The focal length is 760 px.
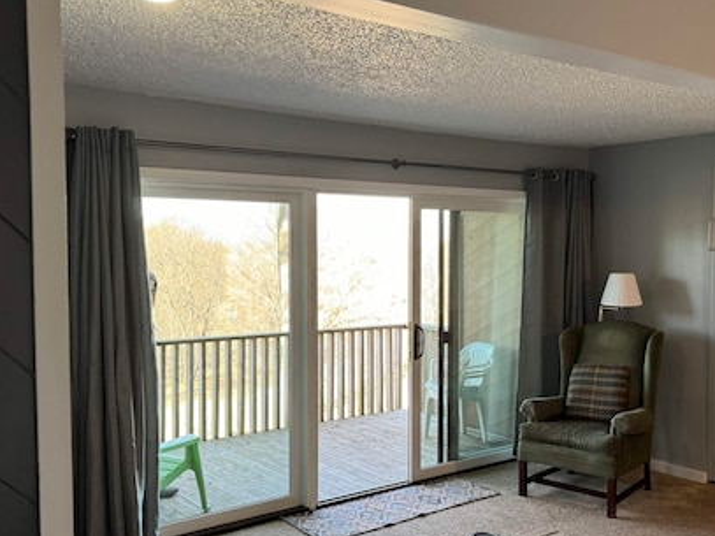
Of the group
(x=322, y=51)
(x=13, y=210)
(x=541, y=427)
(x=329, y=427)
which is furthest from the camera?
(x=329, y=427)

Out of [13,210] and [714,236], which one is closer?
[13,210]

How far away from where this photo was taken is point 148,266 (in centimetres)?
390

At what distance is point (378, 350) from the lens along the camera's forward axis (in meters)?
6.44

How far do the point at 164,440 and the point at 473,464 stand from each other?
7.23 ft

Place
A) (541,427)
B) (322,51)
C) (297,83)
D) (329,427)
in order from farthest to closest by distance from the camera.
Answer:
(329,427), (541,427), (297,83), (322,51)

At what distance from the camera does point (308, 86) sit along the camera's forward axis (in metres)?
3.59

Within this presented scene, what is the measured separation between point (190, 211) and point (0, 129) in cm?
309

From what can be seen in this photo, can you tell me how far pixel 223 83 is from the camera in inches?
140

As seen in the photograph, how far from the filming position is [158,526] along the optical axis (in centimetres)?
389

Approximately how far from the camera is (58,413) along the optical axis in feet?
3.65

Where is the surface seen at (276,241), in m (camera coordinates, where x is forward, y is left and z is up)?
(4.38, 0.46, 0.15)

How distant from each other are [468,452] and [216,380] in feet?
6.47

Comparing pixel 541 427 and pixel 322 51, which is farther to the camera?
pixel 541 427

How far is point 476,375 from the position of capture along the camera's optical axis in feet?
17.5

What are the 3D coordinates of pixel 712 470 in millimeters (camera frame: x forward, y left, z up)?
(4824, -2362, -1346)

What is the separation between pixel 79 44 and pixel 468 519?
311 cm

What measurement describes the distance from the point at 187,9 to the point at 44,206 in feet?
5.08

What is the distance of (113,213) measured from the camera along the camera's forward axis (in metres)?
3.65

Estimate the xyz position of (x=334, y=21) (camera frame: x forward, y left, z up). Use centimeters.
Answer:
(253, 7, 81)

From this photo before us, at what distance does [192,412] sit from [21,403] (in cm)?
329

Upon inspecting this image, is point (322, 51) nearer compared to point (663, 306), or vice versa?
point (322, 51)

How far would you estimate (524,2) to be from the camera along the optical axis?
1.61 meters
